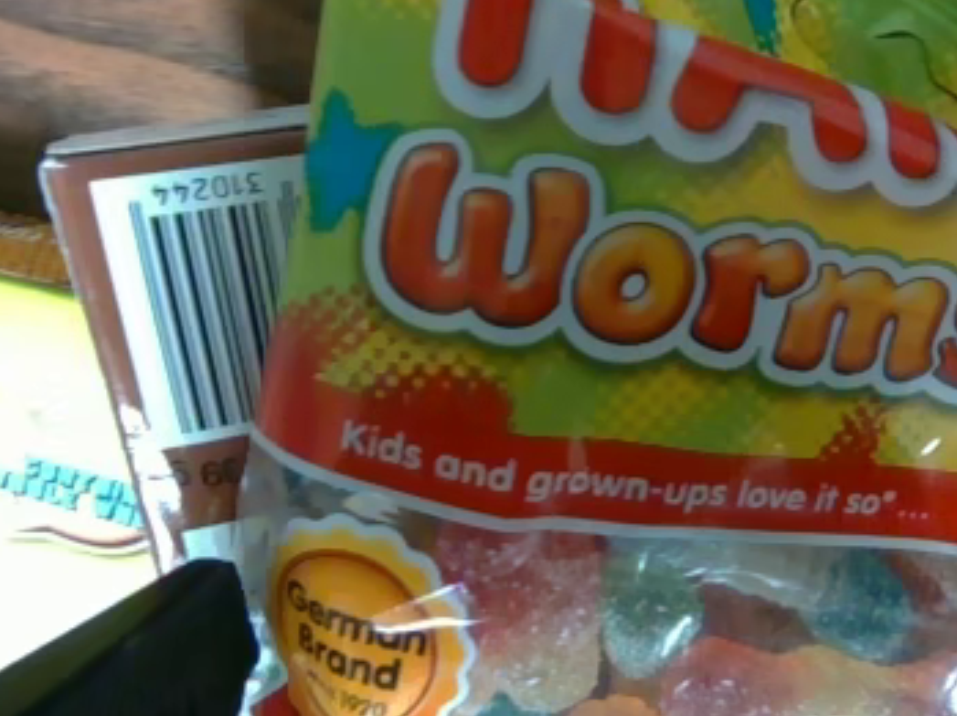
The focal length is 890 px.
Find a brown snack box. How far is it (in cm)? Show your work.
Location: (171, 196)
Edges: (171, 126), (226, 523)
Size in the image = √((226 - 171)² + (523 - 126)²) = 401 px
Actual size ≈ 4.5 cm
Distance from the camera = focal length × actual size / size in the image = 890 × 4.5 / 401 = 10.0 cm
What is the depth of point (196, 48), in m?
0.128
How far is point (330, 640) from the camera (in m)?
0.089
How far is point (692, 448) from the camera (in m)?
0.090
